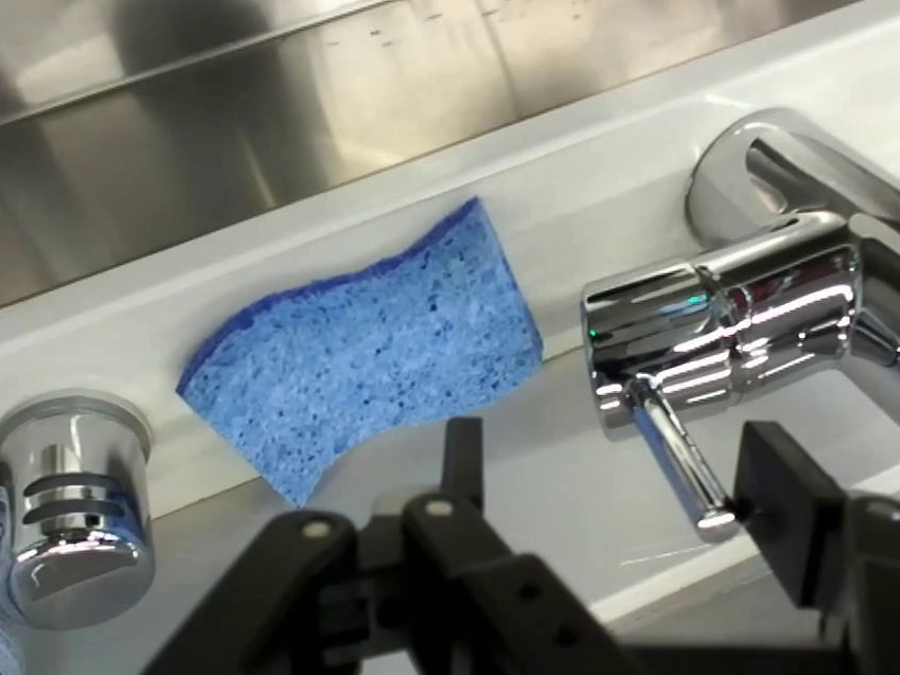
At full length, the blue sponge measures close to 4.1in.
